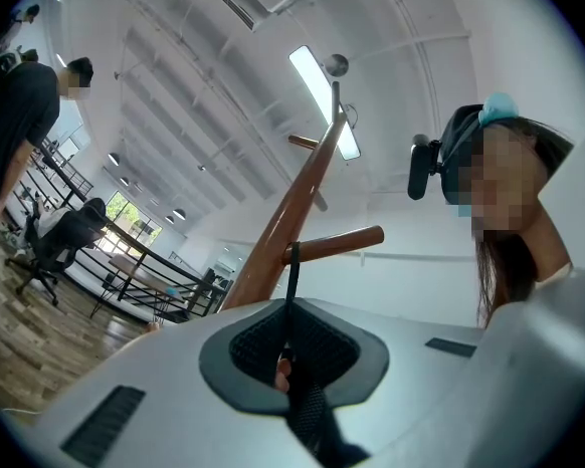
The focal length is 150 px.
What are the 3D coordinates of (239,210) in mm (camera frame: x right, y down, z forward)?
(-1512, -676, 4156)

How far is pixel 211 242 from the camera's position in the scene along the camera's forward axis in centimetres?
410.4

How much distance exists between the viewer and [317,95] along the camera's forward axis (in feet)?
3.419

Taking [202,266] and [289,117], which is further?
[202,266]

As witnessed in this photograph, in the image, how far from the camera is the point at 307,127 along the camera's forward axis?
182.6cm

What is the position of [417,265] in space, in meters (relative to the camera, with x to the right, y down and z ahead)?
(1.288, 0.336, 1.309)

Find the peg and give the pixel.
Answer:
[334,242]

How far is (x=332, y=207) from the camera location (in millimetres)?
2348

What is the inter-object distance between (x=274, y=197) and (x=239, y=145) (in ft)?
4.626

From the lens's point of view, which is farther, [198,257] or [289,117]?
[198,257]

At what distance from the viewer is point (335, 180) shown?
2.437 metres

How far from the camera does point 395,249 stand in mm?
1511

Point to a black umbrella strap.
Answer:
[291, 278]

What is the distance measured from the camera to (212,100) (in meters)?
1.925

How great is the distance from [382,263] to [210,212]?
18.533 ft

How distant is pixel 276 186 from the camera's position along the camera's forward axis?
3318 mm

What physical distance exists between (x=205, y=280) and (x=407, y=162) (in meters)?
4.300

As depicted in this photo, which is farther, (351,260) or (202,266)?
(202,266)

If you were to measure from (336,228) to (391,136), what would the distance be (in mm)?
1389
